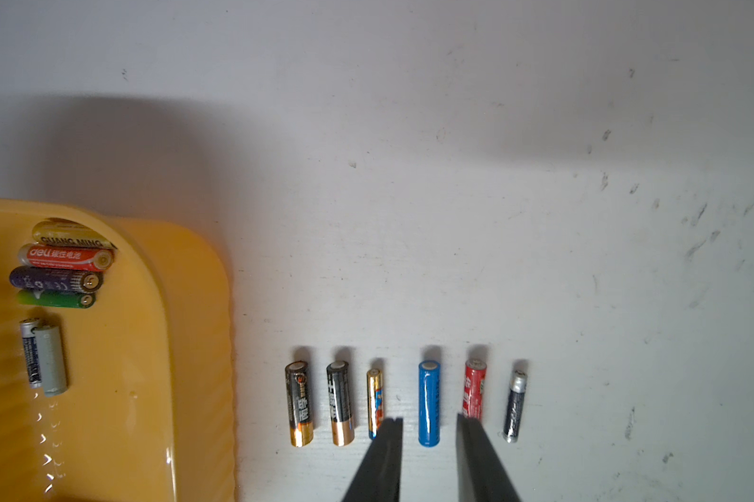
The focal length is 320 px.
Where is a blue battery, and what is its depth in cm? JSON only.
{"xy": [429, 368], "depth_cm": 19.6}
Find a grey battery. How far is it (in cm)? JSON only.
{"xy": [47, 332], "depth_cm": 20.4}
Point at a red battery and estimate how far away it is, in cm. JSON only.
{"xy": [473, 386], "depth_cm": 19.3}
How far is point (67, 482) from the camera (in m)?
0.23
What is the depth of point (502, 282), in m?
0.20
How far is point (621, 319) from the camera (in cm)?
19.7
